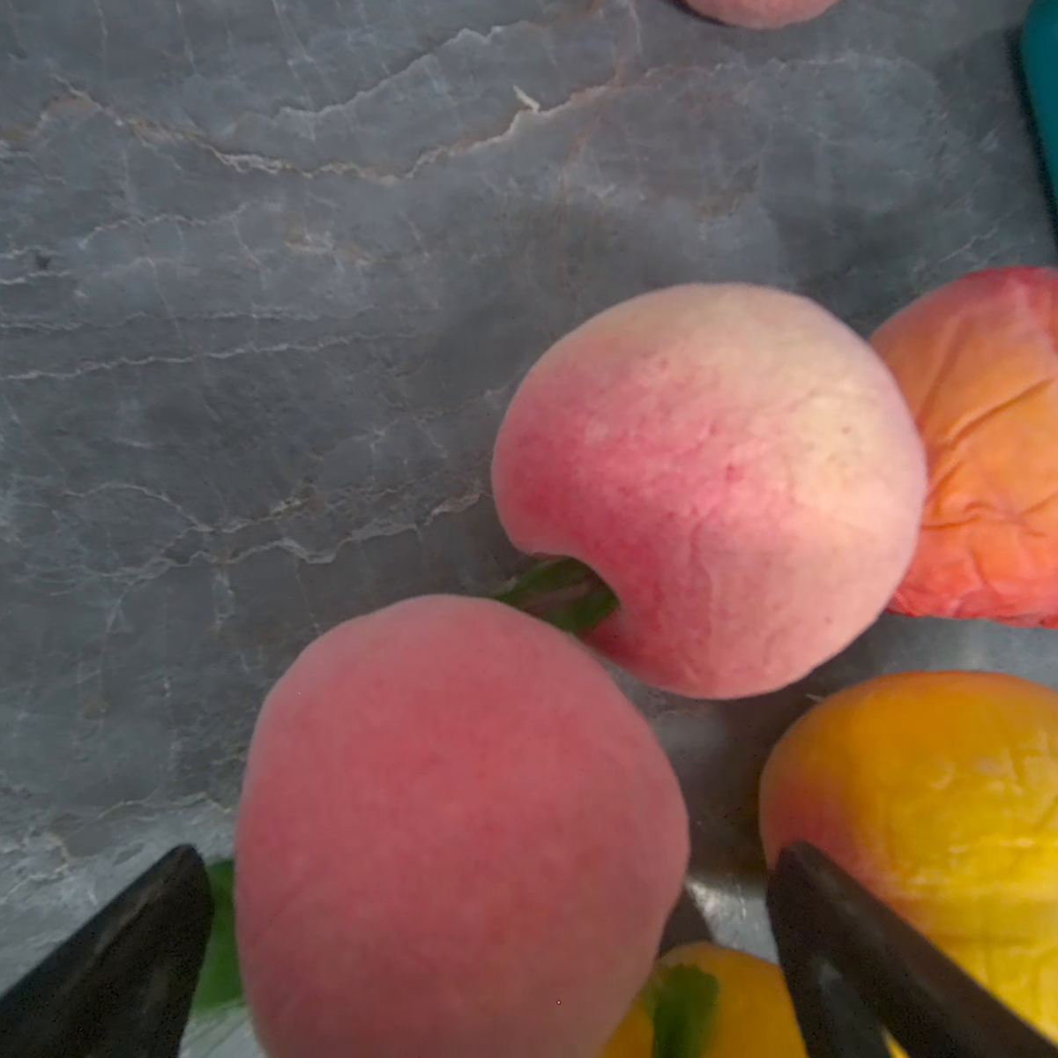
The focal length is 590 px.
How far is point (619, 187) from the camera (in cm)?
15.4
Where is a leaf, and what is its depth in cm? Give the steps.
Pixel: (683, 989)
Opposite edges: (649, 1011), (714, 1011)
Span in the image = 714 - 649 = 65 px
Physical span: about 1.2 cm
Depth = focal length * physical span / span in the image = 590 * 1.2 / 65 = 10.9 cm
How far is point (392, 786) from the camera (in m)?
0.074
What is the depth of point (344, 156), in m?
0.138
